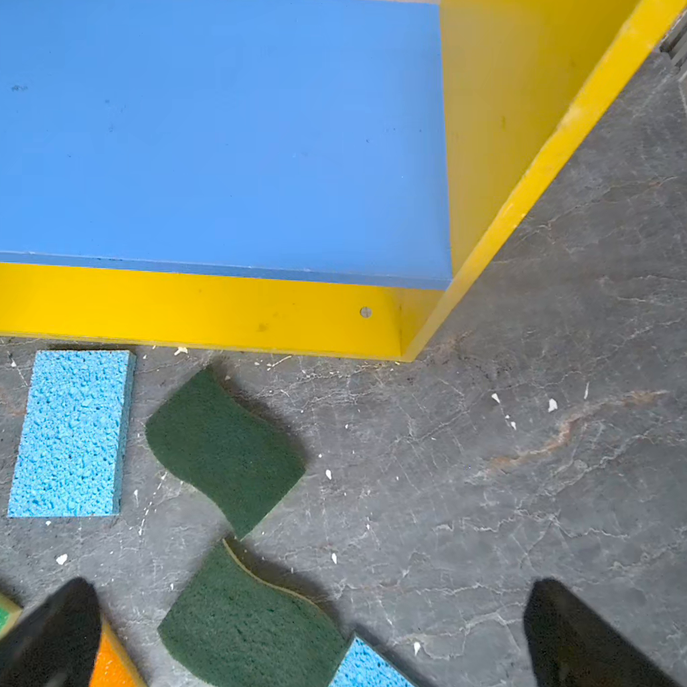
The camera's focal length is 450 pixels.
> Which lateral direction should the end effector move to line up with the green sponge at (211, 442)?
left
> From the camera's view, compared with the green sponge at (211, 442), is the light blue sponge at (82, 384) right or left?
left
